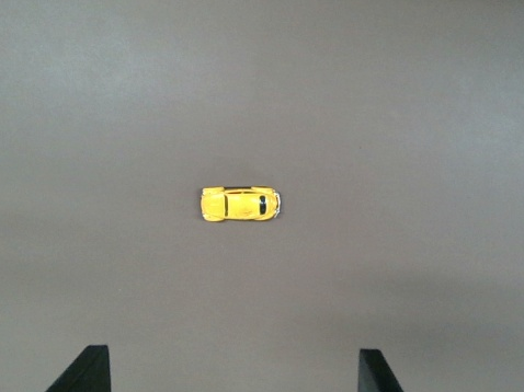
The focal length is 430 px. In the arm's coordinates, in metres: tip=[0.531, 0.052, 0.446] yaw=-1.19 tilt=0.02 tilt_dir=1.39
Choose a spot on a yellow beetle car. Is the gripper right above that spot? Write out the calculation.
Yellow beetle car: at (257, 204)
Going straight down, the gripper lands at: (261, 215)
Gap right in the picture: about -0.006 m
Gap up in the picture: about 0.017 m
Picture right, in the arm's axes = (cos(yaw), sin(yaw)) = (cos(-1.19), sin(-1.19)) = (0.372, -0.928)
Picture up, in the arm's axes = (-sin(yaw), cos(yaw)) = (0.928, 0.372)
Move = gap right * picture right + gap up * picture up = -0.006 * (0.372, -0.928) + 0.017 * (0.928, 0.372) = (0.014, 0.012) m
Target = tip + move = (0.531, 0.052) + (0.014, 0.012) = (0.545, 0.064) m
Distance to move = sqrt(0.014^2 + 0.012^2) = 0.018 m
Lined up (within 0.02 m)? 0.018 < 0.02, so yes
